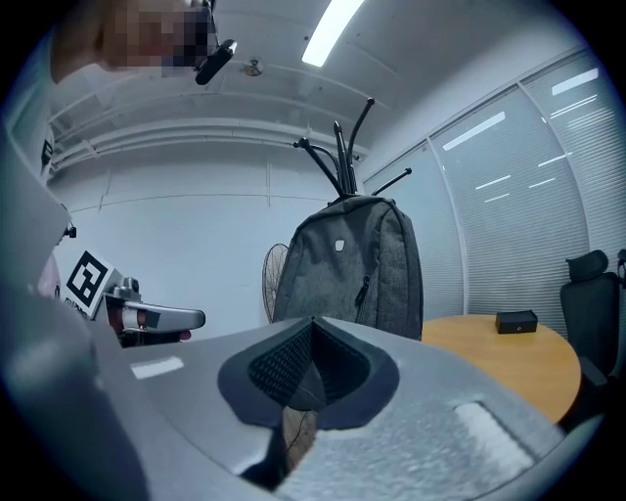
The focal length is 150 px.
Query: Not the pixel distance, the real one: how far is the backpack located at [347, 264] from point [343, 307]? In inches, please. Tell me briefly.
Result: About 3.0 in.
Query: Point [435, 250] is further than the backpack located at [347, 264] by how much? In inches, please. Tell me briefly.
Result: By about 34.4 in.
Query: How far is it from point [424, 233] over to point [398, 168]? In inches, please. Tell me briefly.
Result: Roughly 31.1 in in a straight line.
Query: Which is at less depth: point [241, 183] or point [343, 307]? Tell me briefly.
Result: Looks like point [343, 307].
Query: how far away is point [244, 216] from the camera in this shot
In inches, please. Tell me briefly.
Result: 61.6 in or so.
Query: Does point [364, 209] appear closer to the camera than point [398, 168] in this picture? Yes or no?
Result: yes
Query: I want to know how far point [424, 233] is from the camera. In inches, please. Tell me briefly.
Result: Approximately 48.4 in.
